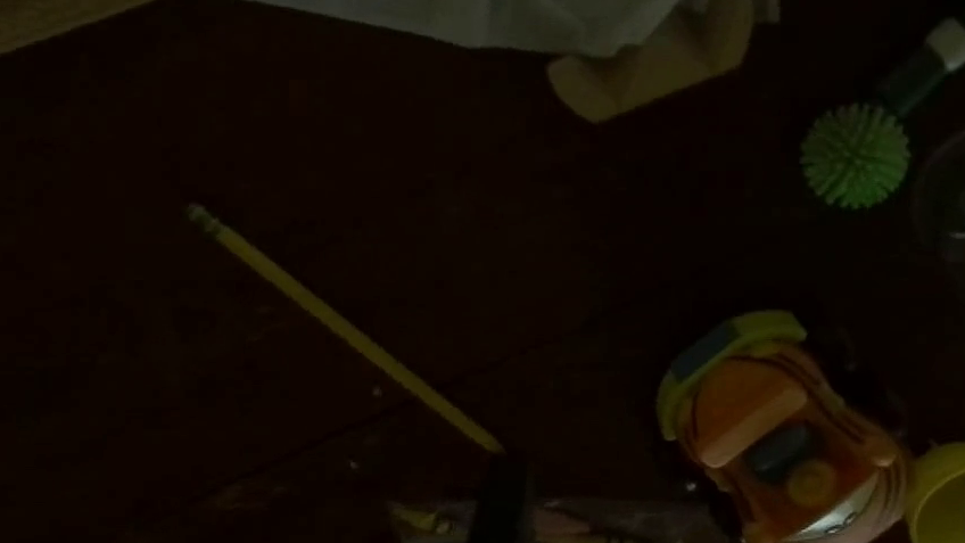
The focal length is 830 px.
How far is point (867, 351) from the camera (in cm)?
37.4
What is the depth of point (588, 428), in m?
0.38
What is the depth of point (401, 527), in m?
0.40
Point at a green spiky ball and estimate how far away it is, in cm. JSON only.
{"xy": [856, 157], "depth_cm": 31.1}
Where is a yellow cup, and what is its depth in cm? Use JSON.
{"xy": [945, 503], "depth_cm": 38.3}
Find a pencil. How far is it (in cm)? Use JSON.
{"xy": [347, 335], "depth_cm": 34.9}
